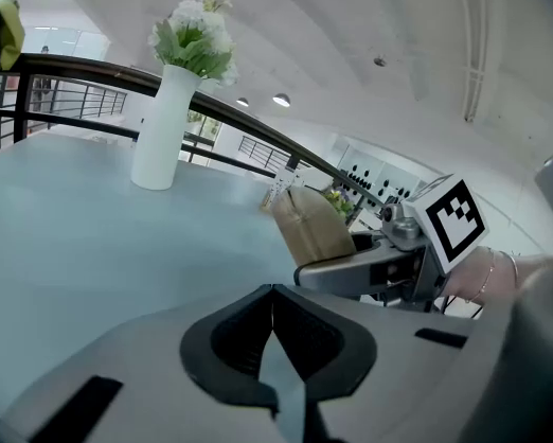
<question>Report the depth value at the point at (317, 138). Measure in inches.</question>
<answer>173.0 inches</answer>
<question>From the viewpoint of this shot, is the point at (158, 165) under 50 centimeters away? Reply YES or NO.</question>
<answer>YES</answer>
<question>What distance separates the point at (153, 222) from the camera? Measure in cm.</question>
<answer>20.6 centimeters</answer>
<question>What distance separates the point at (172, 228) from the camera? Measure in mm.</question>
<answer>219 millimeters</answer>
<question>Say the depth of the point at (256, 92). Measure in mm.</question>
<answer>4241 millimeters</answer>
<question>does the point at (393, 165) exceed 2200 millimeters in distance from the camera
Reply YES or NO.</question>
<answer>YES</answer>
